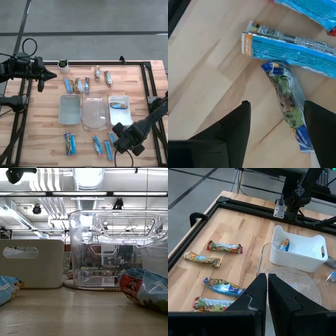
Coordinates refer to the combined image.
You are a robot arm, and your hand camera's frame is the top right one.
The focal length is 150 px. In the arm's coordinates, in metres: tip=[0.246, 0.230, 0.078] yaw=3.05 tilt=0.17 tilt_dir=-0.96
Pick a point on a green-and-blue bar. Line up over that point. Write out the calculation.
Green-and-blue bar: at (289, 100)
Going straight down, the gripper lands at: (281, 87)
Error right in the picture: about 0.008 m
Error up in the picture: about -0.015 m
Picture right, in the arm's axes = (cos(yaw), sin(yaw)) = (cos(3.05), sin(3.05)) = (-0.996, 0.091)
Picture up, in the arm's axes = (-sin(yaw), cos(yaw)) = (-0.091, -0.996)
Move = error right * picture right + error up * picture up = 0.008 * (-0.996, 0.091) + (-0.015) * (-0.091, -0.996) = (-0.007, 0.016) m
New position = tip + move = (0.246, 0.230) + (-0.007, 0.016) = (0.239, 0.246) m
Distance to move = sqrt((-0.007)^2 + 0.016^2) = 0.017 m
Lined up to begin with (within 0.02 m)? 0.017 < 0.02, so yes
